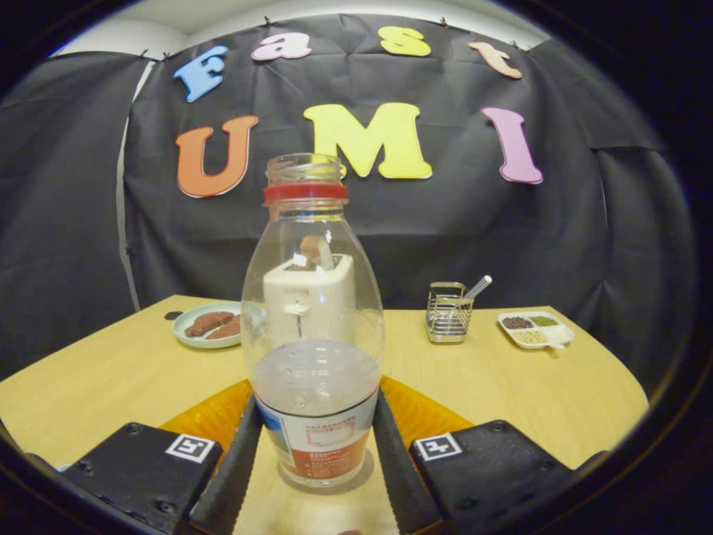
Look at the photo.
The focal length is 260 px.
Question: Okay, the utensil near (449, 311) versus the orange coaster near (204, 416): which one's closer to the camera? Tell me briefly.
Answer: The orange coaster is nearer.

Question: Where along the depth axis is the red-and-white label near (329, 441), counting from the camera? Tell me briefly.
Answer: Approximately 3.8 inches.

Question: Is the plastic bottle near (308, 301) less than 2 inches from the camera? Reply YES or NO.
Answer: NO

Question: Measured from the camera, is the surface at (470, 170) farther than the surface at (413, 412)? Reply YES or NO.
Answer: YES

